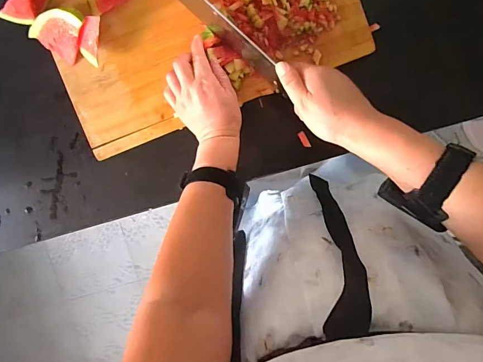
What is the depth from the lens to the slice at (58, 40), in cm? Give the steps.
Edges: (30, 26), (77, 58)
Physical size parallel to the image plane ≈ 7.6 cm
Apparent size = √((77 − 30)² + (58 − 26)²) = 57 px
Focal length ≈ 350 px
Depth = focal length × physical size / apparent size = 350 × 7.6 / 57 = 46.7 cm
